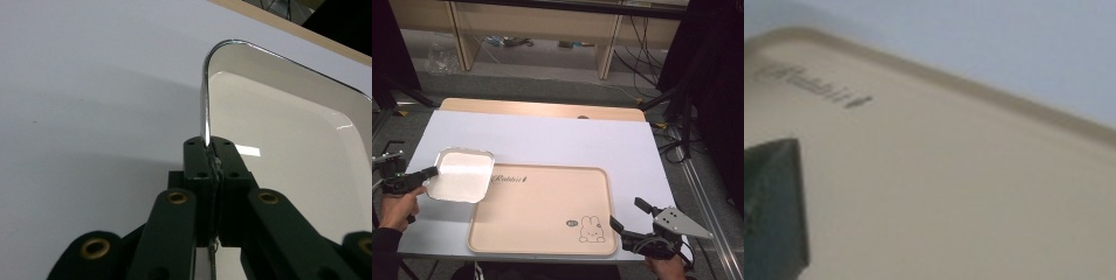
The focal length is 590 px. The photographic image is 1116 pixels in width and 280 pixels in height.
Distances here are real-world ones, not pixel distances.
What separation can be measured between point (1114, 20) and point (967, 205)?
25.5 cm

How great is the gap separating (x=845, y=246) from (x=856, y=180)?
50mm

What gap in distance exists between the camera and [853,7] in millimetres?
542

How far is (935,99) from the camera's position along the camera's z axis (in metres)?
0.41

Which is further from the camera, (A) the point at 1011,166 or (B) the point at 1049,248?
(A) the point at 1011,166

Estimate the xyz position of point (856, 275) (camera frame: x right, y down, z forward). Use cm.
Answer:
(-3.5, 6.6, 29.4)

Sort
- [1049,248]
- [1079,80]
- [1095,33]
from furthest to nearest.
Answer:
1. [1095,33]
2. [1079,80]
3. [1049,248]

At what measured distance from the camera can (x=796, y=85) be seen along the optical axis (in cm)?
43.7

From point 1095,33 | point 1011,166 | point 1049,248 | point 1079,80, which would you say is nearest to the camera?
point 1049,248

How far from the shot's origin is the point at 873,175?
0.35 meters

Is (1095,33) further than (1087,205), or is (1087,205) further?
(1095,33)

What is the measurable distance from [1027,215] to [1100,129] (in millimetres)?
82

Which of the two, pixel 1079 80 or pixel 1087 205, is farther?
pixel 1079 80

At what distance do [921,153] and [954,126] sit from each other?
0.109ft

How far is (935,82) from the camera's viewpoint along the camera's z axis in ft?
1.39

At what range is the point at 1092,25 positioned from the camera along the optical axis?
48.6cm

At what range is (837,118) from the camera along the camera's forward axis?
0.40m

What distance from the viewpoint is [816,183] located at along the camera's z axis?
0.35 metres

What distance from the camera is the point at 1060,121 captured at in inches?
14.70

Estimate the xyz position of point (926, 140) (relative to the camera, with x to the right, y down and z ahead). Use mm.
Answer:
(-1, 0, 376)

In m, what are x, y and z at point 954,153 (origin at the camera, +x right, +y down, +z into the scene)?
(0.016, 0.008, 0.364)

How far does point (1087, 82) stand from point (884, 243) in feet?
0.66

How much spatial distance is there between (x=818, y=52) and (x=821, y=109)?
0.258ft
